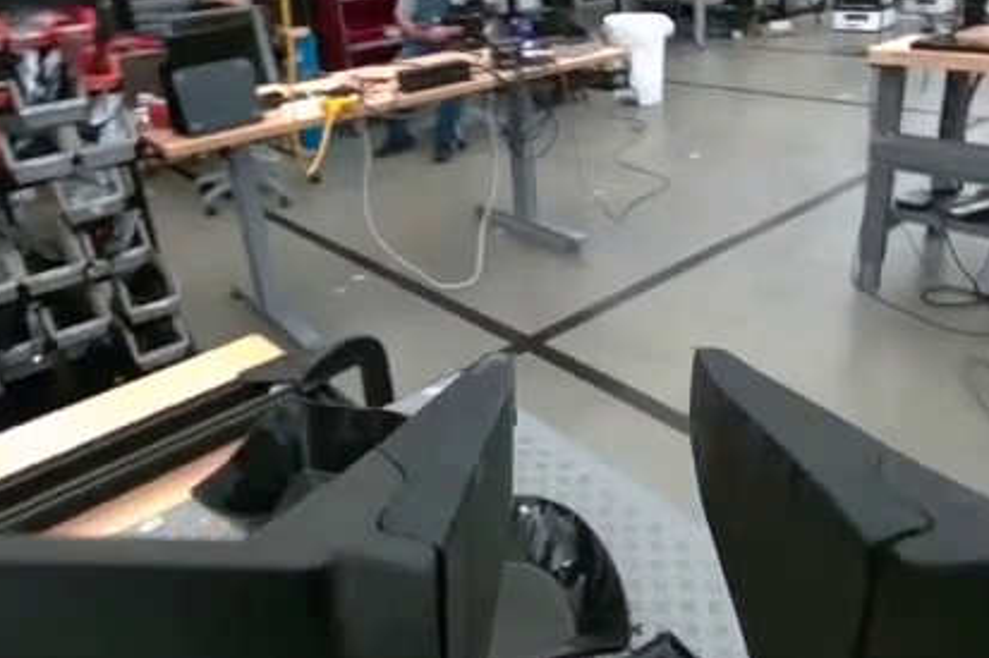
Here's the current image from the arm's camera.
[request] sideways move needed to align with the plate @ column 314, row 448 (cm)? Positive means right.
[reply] -12.1
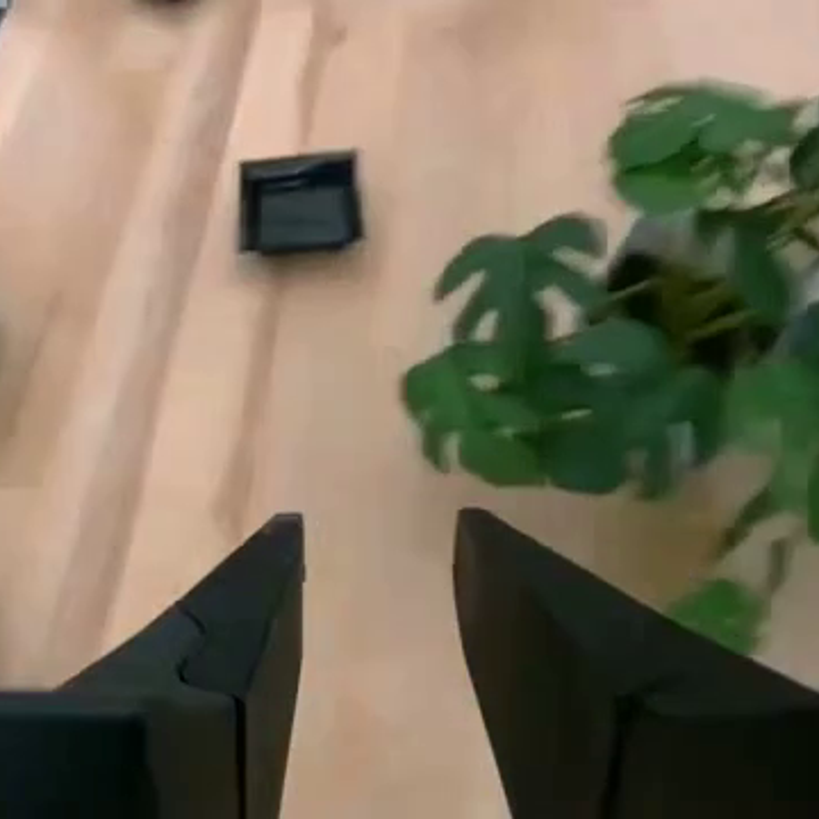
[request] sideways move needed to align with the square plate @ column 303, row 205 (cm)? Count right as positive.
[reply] -1.0
